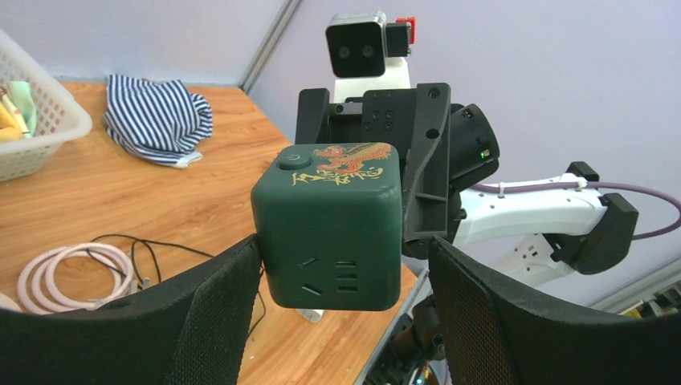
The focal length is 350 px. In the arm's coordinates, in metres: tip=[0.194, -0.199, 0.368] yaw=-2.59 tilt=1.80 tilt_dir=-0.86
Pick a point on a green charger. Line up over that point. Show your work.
Green charger: pixel (327, 190)
Where the gripper would land: (345, 239)
Gap right in the picture ≈ -0.024 m
Gap up in the picture ≈ -0.014 m, ignoring height (the point only appears above the landing spot because of the viewpoint)
Picture right, in the arm's axes = (cos(yaw), sin(yaw)) = (cos(-2.59), sin(-2.59)) = (-0.852, -0.524)
Picture up, in the arm's axes = (-sin(yaw), cos(yaw)) = (0.524, -0.852)
Move = gap right * picture right + gap up * picture up = -0.024 * (-0.852, -0.524) + (-0.014) * (0.524, -0.852) = (0.013, 0.025) m
Target = tip + move = (0.194, -0.199) + (0.013, 0.025) = (0.207, -0.174) m
Length of the move = sqrt(0.013^2 + 0.025^2) = 0.028 m
Lined up before the move (within 0.02 m)? 0.028 >= 0.02, so no
